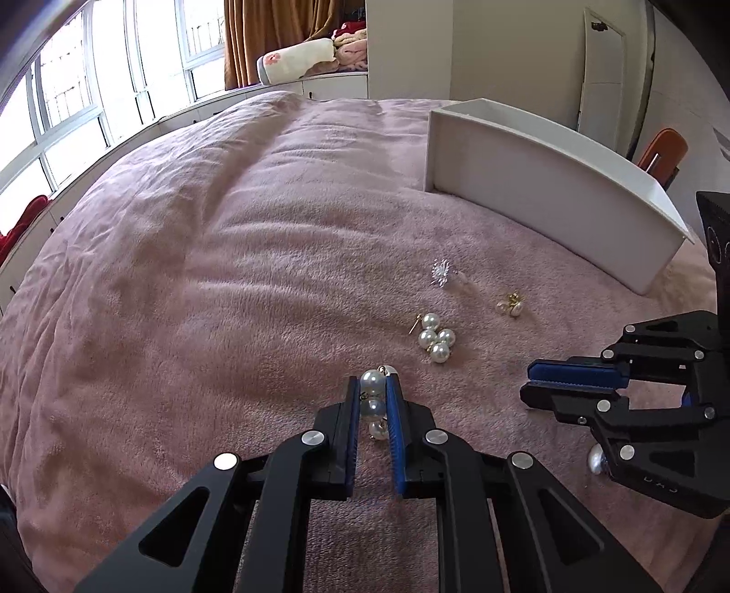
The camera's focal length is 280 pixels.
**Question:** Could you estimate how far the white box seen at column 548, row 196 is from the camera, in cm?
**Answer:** Depth: 21 centimeters.

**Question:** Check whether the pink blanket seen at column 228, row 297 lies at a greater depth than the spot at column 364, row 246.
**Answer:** no

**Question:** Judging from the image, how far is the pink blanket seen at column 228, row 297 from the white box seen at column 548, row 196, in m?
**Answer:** Straight line: 0.29 meters.

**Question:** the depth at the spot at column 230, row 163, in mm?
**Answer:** 295 millimeters, roughly.

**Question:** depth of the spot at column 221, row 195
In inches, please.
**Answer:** The depth is 10 inches.

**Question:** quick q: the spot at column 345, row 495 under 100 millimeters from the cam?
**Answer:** yes

